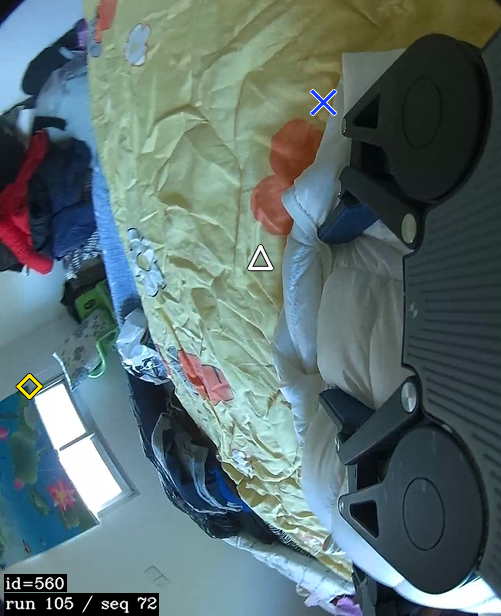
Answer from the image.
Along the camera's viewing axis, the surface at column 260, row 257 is 206 mm out.
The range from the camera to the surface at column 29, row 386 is 1750 mm.
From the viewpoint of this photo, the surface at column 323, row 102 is 114 mm away.
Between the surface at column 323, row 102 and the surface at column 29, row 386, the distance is 2626 mm.
